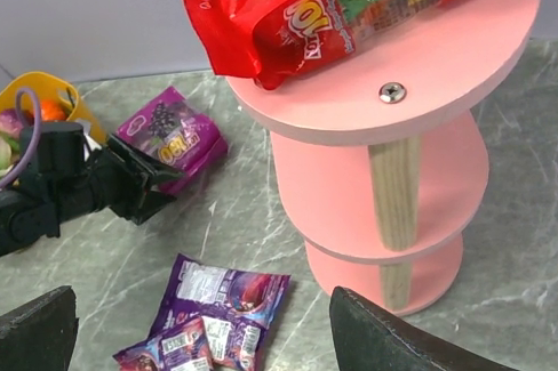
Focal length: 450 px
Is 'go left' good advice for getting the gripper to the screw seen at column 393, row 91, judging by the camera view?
No
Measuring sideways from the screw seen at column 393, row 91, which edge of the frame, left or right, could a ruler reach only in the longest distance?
Left
